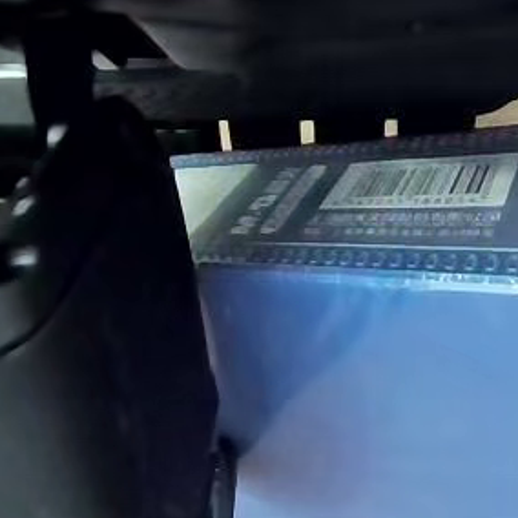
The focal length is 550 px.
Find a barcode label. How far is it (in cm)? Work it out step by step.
Location: (451, 181)
Edges: (337, 183), (512, 180)
Span in pixels = sqrt((512 - 337)**2 + (183 - 180)**2) = 175 px
True span ~ 2.6 cm
Distance from the camera = focal length * true span / span in pixels = 550 * 2.6 / 175 = 8.2 cm
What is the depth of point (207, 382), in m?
0.081
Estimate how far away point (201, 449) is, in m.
0.081
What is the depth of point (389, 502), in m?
0.096
